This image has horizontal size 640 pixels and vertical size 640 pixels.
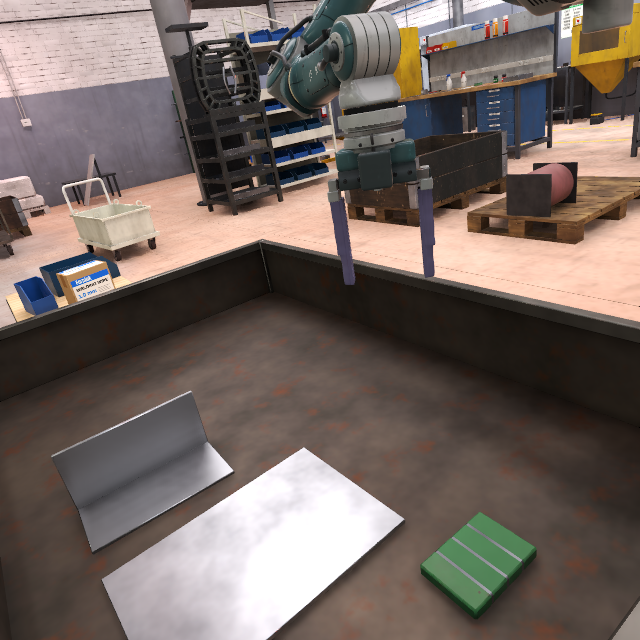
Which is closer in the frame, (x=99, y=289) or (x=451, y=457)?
(x=451, y=457)

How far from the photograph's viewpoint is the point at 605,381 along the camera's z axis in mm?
660

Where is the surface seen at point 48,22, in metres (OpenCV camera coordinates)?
(-5.183, -5.680, 9.295)

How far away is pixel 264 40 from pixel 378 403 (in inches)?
246.19

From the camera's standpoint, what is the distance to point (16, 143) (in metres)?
9.446

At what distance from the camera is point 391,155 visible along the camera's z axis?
0.495 meters

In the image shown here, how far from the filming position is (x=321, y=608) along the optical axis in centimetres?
49.3

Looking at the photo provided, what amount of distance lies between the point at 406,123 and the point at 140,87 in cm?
652.0

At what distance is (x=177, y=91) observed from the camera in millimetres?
6275

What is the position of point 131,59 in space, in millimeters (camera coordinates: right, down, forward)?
(-3980, -5501, 10281)

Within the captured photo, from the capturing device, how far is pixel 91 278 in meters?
2.334

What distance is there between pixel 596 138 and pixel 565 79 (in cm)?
288.5

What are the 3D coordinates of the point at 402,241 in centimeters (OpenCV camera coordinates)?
(62.0, -59.0, 365.7)

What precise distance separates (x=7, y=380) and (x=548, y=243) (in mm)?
3004

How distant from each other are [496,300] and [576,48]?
8.812 m

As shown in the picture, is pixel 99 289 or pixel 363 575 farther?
pixel 99 289

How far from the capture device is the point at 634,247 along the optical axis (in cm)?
278.3

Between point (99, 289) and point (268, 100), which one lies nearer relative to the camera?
point (99, 289)

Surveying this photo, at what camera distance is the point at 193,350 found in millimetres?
1105

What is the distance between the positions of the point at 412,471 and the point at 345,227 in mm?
334

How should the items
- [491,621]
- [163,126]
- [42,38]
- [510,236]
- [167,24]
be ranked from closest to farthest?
[491,621] < [510,236] < [167,24] < [42,38] < [163,126]

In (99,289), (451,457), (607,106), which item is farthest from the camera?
(607,106)

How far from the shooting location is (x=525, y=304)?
0.706 metres
